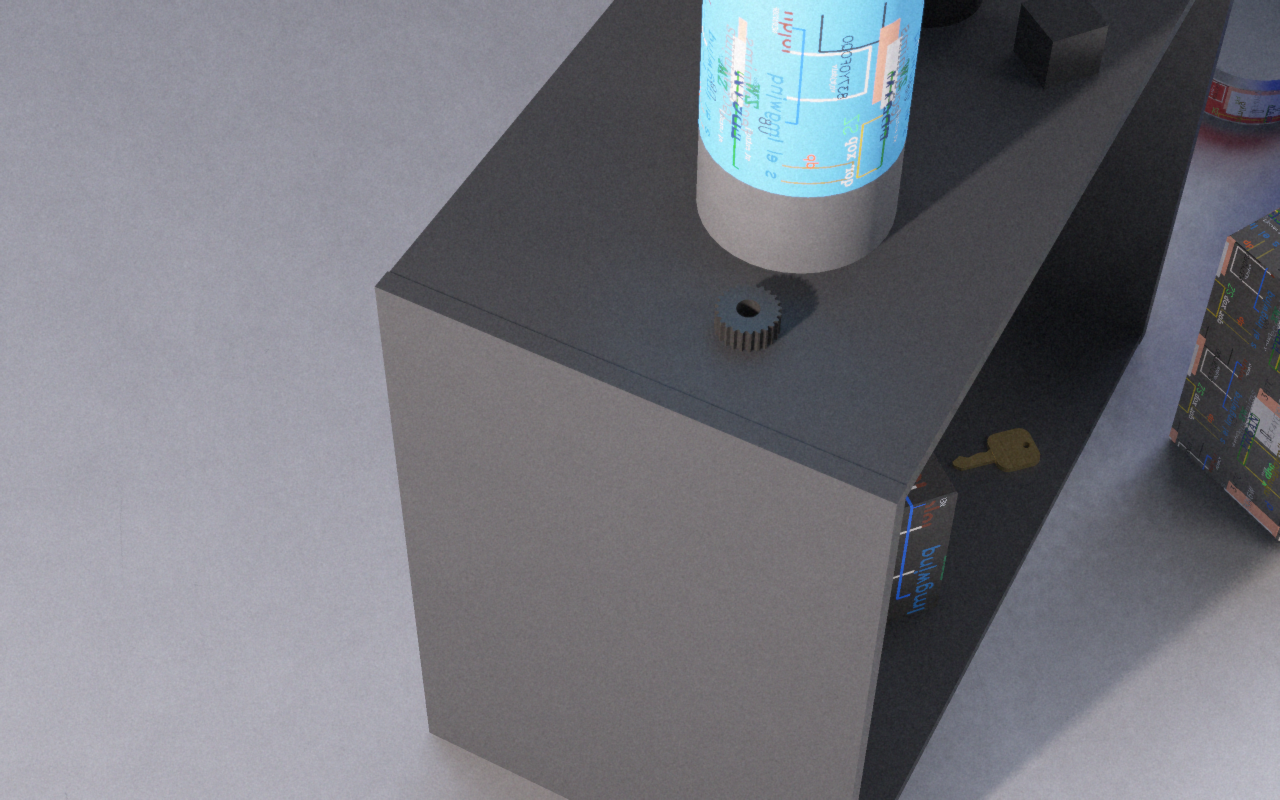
Q1. ok so the gear seen at x=747, y=318 and the key seen at x=1004, y=452, which one is further away from the camera in this shot
A1. The key

Q2. How much depth separates the spot at x=1067, y=760 from the spot at x=1212, y=114? Answer in cm.
A2. 27.2cm

Q3. Out of the spot at x=1085, y=337 and the spot at x=1199, y=0, which is closer in?
A3. The spot at x=1199, y=0

Q4. In this picture, how far from the camera is the spot at x=1202, y=90? Answer in cm.
A4. 109.7cm

